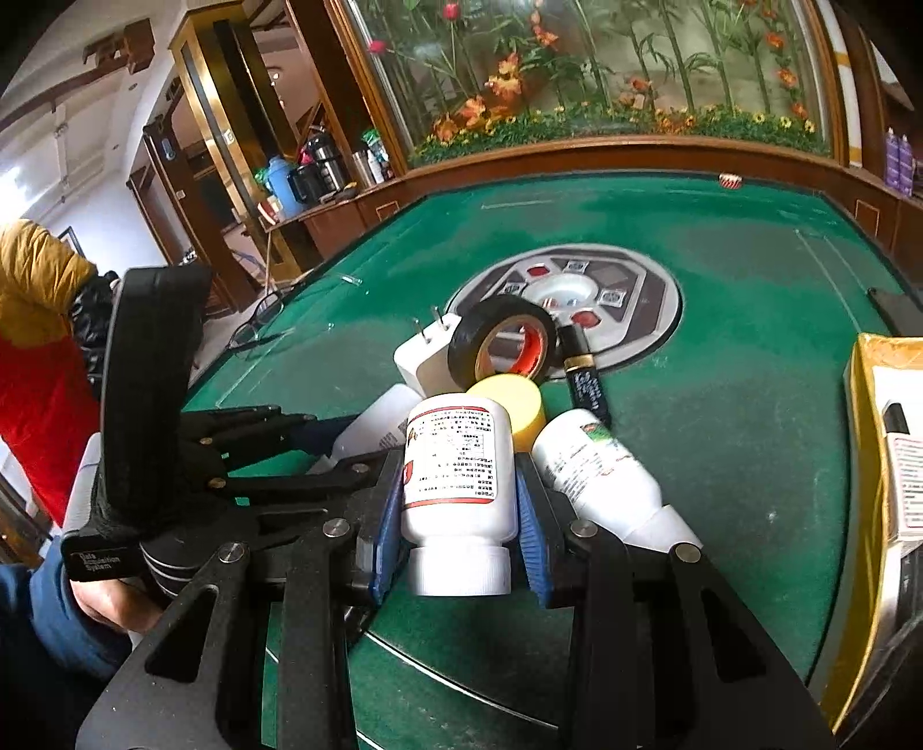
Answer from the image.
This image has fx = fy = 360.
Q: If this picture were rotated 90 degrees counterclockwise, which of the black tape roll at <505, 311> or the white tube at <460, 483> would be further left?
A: the black tape roll
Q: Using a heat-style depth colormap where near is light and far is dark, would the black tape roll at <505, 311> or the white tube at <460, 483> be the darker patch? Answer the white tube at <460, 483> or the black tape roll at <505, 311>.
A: the black tape roll
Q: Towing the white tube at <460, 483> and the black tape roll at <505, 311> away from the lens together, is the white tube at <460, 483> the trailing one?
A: yes
